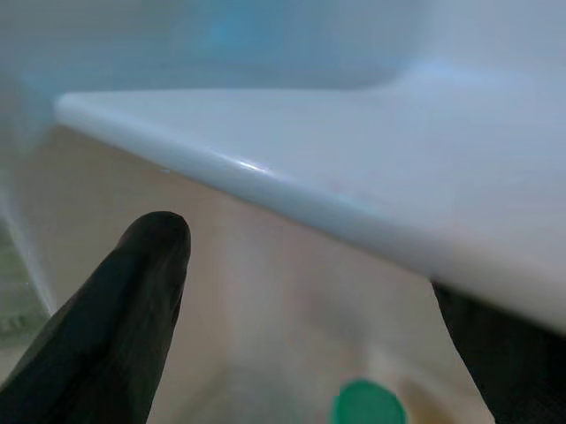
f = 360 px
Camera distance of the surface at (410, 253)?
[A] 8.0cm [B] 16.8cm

A

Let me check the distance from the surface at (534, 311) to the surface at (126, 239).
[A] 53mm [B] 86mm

B

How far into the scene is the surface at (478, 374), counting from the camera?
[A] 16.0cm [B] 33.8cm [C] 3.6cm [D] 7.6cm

D

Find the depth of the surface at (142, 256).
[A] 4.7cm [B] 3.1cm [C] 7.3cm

C

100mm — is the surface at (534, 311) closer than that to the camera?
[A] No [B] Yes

B

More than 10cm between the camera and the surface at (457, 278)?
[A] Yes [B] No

B

